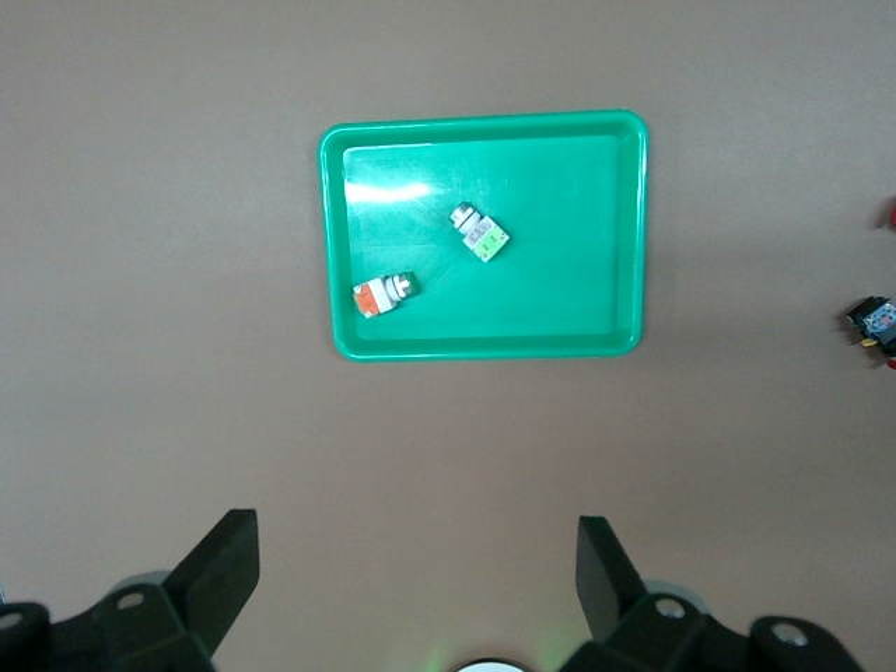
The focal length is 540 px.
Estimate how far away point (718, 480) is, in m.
0.643
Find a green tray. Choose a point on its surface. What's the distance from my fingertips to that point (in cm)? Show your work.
Where the fingertips would meet: pixel (418, 547), depth ~ 16.4 cm
Green tray: pixel (557, 178), depth ~ 57.7 cm
Ahead = object depth - fingertip depth = 57.7 - 16.4 = 41.3 cm
Right of the fingertips ~ 12.3 cm
Down from the fingertips ~ -23.7 cm
Straight-line distance = sqrt(ahead**2 + right**2 + down**2) = sqrt(41.3**2 + 12.3**2 + (-23.7)**2) = 49.2 cm
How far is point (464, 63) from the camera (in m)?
0.556
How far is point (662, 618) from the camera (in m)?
0.101
